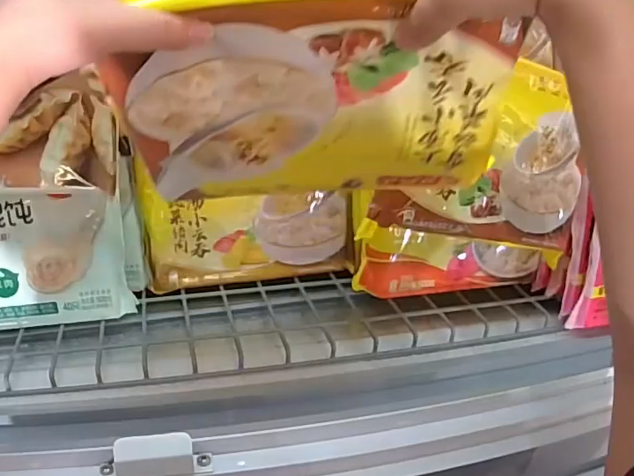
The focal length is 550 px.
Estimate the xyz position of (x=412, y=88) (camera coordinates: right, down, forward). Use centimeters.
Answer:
(5.8, -8.3, 29.8)

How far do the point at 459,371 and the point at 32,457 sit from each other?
1.311 ft

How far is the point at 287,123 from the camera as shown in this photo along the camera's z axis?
0.31 meters

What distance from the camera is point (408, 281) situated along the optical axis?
0.60 meters

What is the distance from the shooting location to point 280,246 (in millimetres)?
644

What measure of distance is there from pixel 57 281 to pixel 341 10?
40.0cm

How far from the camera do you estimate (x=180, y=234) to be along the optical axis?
583mm

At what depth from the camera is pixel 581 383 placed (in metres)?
0.34

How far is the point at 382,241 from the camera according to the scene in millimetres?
591

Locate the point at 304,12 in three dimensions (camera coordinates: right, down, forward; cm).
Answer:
(0.1, -10.9, 25.4)

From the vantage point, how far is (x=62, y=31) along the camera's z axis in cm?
21.0

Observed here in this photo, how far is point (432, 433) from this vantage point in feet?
0.96

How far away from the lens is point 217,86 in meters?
0.29

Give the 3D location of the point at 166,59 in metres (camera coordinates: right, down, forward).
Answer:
(-0.071, -0.093, 0.262)
